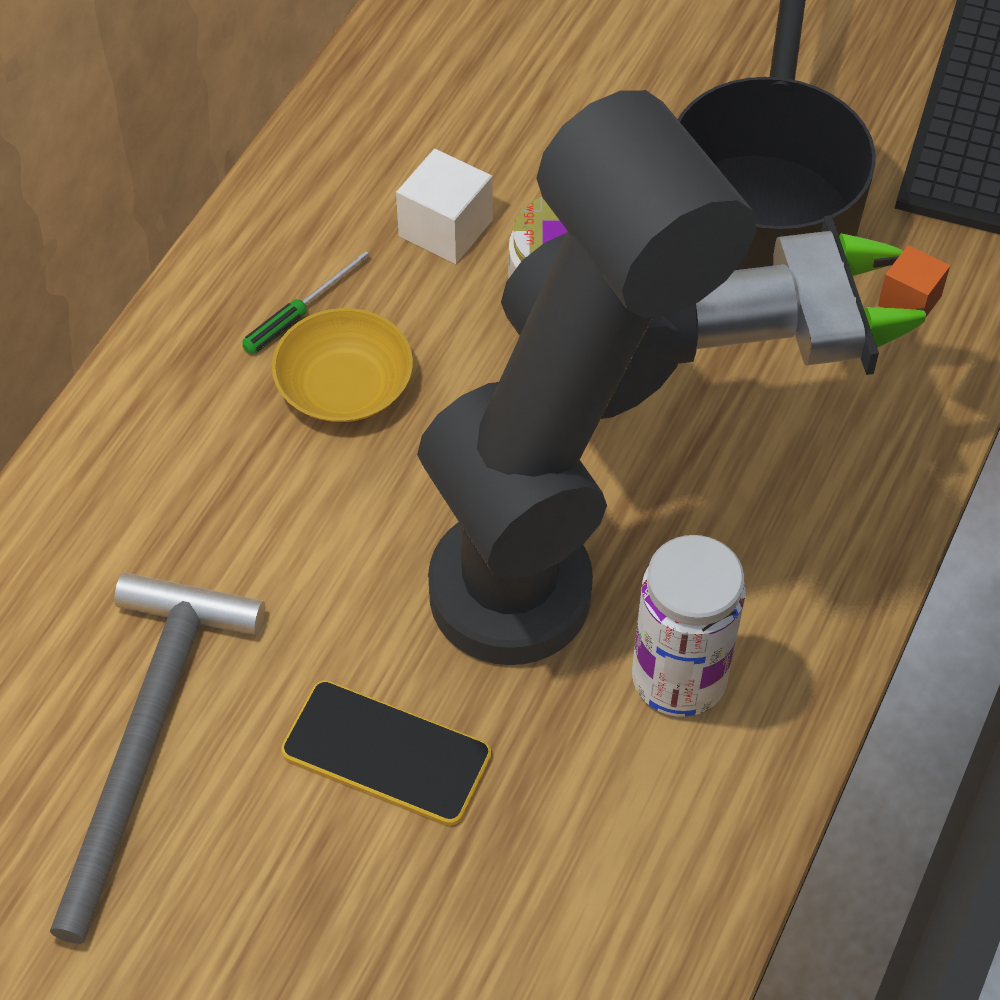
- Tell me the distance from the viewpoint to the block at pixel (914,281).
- About 1.44 m.
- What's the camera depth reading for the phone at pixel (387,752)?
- Estimated at 1.43 m.
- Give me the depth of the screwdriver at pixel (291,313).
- It's 1.64 m away.
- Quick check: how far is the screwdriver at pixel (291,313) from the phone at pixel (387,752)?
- Somewhere around 0.41 m.
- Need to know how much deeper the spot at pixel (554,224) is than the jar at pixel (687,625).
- It's 0.23 m farther away.
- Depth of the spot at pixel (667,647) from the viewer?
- I'd say 1.37 m.
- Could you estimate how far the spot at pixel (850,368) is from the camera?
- Estimated at 1.63 m.
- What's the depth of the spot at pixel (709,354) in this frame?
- Looks like 1.64 m.
